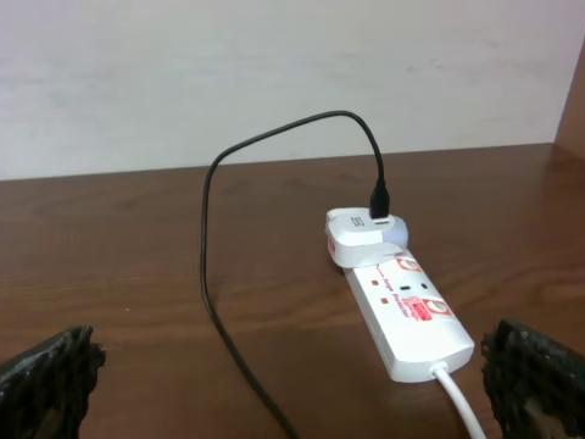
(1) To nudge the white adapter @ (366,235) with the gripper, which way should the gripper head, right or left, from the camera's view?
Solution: right
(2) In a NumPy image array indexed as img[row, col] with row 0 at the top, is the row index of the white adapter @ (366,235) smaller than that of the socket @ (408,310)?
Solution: yes
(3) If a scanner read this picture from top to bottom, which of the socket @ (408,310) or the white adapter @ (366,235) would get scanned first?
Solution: the white adapter
